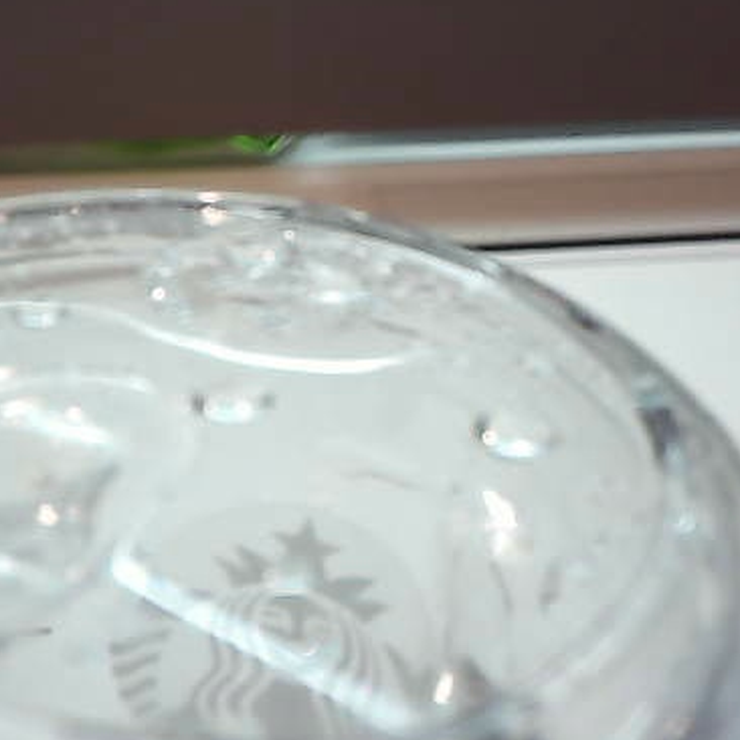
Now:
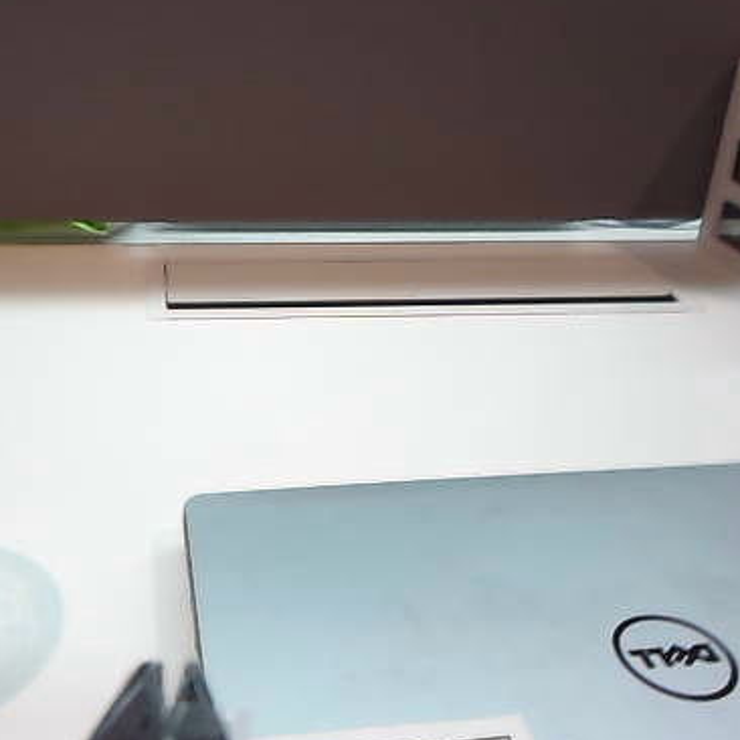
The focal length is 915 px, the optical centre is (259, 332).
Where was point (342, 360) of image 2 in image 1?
[714, 328]
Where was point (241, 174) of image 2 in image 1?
[464, 62]
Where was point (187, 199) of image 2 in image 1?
[387, 100]
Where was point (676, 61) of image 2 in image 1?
out of view
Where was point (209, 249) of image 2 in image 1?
[415, 169]
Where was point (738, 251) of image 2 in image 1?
out of view
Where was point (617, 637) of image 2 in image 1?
out of view
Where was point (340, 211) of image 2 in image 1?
[594, 110]
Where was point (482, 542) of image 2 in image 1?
out of view
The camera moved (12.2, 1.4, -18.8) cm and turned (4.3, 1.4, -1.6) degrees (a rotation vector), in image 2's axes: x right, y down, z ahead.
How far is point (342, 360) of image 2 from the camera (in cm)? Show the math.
Match in image 1: (714, 328)
Lens distortion: small
Without the rotation = (714, 328) rotated by (-4.3, -1.4, 1.6) degrees = (687, 409)
Shift in x = 687 - 342 = 345 px
Pixels from centre = 687 - 259 = 428 px
Depth = (focal length * move right - pixels from centre * move ahead) / shift = (915 * 12.2 - 428 * (-18.8)) / 345 = (11163 - (-8046.4)) / 345 = 19209.4 / 345 = 55.7 cm
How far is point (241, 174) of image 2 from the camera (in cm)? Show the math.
Match in image 1: (464, 62)
Lens distortion: small
Without the rotation = (464, 62) rotated by (-4.3, -1.4, 1.6) degrees = (443, 142)
Shift in x = 443 - 241 = 202 px
Pixels from centre = 443 - 259 = 184 px
Depth = (focal length * move right - pixels from centre * move ahead) / shift = (915 * 12.2 - 184 * (-18.8)) / 202 = (11163 - (-3459.2)) / 202 = 14622.2 / 202 = 72.4 cm
